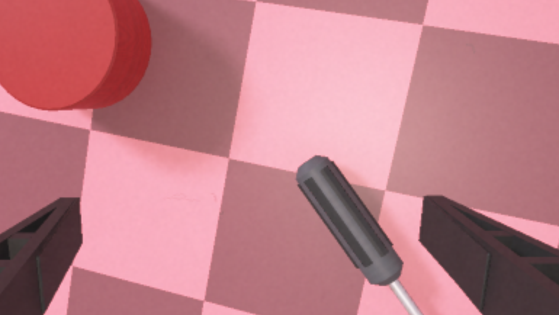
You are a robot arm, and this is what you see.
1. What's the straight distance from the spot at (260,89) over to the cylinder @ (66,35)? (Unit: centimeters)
about 7.1 centimeters
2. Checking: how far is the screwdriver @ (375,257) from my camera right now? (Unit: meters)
about 0.195 meters
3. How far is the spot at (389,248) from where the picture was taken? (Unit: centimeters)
about 19.8 centimeters
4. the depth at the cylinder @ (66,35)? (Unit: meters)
about 0.183 meters
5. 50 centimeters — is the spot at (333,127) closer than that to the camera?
yes
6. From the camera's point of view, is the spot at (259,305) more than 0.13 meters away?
yes
